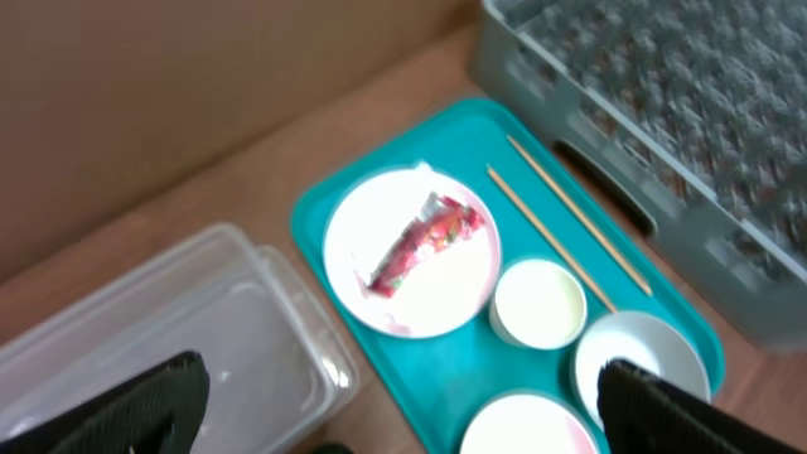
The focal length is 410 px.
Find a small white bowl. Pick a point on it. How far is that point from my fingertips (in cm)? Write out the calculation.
Where the fingertips would meet: at (400, 373), depth ≈ 9.5 cm
Small white bowl: at (539, 310), depth ≈ 35.1 cm
Ahead = object depth - fingertip depth = 35.1 - 9.5 = 25.6 cm
Right of the fingertips ≈ 11.6 cm
Down from the fingertips ≈ 3.7 cm
Straight-line distance = sqrt(ahead^2 + right^2 + down^2) = sqrt(25.6^2 + 11.6^2 + 3.7^2) = 28.3 cm
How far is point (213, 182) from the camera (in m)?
0.49
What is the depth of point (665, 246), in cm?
44.9
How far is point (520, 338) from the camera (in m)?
0.34
